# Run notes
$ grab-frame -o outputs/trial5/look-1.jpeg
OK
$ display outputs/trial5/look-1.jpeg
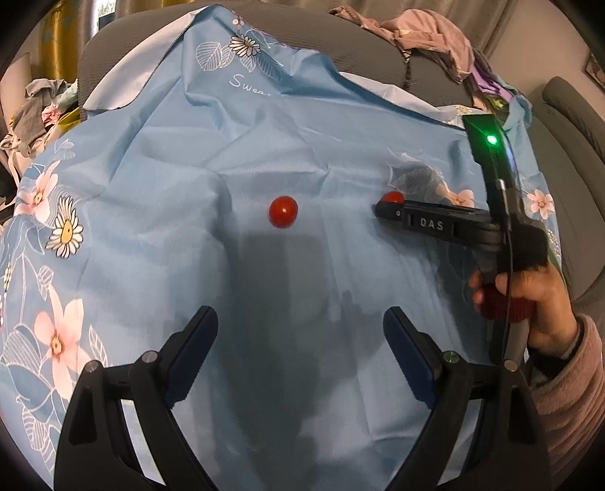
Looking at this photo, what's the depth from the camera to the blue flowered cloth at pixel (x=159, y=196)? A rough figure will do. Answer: 17cm
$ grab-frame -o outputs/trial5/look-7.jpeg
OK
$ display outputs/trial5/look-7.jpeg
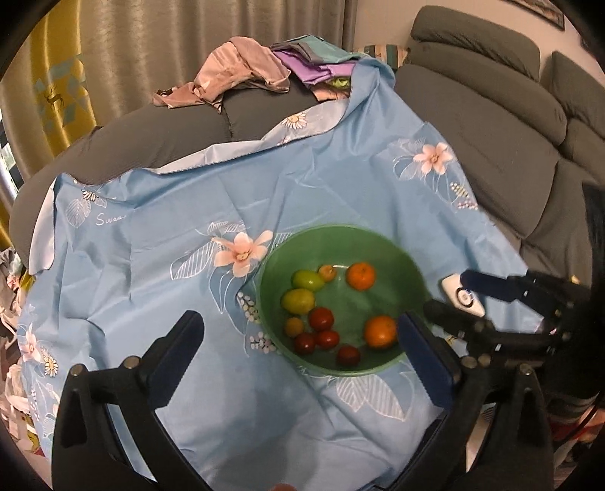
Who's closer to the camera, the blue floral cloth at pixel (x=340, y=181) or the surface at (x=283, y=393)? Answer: the surface at (x=283, y=393)
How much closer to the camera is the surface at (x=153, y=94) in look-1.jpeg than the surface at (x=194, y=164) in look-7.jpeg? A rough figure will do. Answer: 24cm
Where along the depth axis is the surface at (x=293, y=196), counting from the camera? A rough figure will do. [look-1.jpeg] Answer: 22cm
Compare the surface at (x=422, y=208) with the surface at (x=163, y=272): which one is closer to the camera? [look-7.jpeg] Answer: the surface at (x=163, y=272)
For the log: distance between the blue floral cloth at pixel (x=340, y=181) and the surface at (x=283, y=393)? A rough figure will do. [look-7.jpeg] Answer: 46cm
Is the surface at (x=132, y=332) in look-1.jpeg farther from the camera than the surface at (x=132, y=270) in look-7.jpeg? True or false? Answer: false
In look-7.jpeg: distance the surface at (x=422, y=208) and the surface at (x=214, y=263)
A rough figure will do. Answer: 46cm
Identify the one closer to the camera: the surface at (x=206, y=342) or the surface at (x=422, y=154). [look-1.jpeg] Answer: the surface at (x=206, y=342)
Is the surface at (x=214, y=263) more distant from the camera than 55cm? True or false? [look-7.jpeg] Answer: false
